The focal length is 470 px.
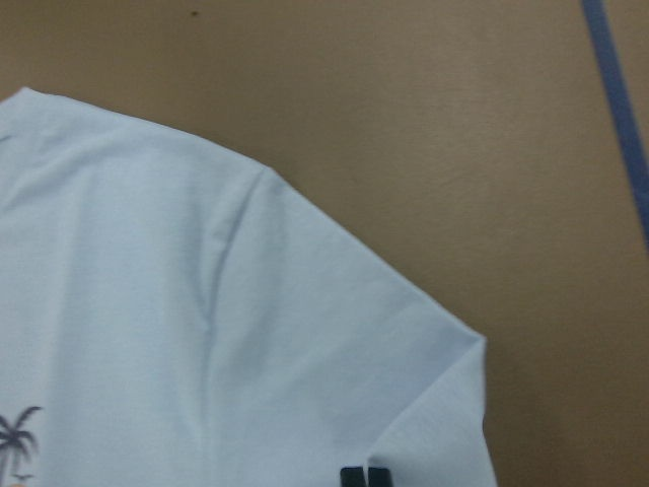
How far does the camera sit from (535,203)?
21.5 cm

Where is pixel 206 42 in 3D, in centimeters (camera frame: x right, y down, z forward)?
(-6.9, -11.6, 27.1)

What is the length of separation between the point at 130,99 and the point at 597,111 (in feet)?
0.808

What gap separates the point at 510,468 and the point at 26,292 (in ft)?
0.805

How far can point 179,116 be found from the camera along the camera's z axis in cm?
26.0

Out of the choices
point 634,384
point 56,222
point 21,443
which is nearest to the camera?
point 634,384

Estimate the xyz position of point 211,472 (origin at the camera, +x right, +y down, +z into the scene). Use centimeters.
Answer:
(-4.8, 9.7, 19.7)

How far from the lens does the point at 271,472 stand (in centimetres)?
19.5

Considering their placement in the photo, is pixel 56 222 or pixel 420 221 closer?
pixel 420 221

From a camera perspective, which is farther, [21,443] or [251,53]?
[251,53]

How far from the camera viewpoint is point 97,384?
21.7 cm

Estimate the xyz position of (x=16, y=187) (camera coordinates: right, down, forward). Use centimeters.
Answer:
(-17.4, -3.1, 26.4)

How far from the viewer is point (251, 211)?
23.3cm

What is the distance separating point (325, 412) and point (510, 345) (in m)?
0.085

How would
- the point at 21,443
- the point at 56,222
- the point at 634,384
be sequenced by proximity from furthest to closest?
1. the point at 56,222
2. the point at 21,443
3. the point at 634,384

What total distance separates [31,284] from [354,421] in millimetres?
180

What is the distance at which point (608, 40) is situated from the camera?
23.1cm

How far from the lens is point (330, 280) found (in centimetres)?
21.9

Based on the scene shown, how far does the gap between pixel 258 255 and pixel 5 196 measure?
157 mm

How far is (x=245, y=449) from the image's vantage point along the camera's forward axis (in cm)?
19.8

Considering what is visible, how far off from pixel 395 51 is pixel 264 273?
0.448 ft

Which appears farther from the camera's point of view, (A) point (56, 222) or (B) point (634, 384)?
(A) point (56, 222)

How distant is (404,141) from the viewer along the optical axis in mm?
234
